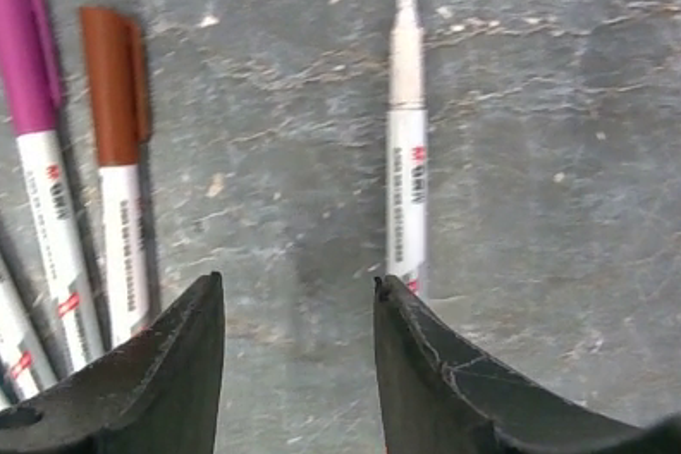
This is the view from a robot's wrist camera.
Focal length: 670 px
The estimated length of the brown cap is 40 mm.
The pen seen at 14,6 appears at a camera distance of 173 mm.
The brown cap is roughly 14 mm across.
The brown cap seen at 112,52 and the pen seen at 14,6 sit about 28 mm from each other.
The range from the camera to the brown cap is 174 mm.
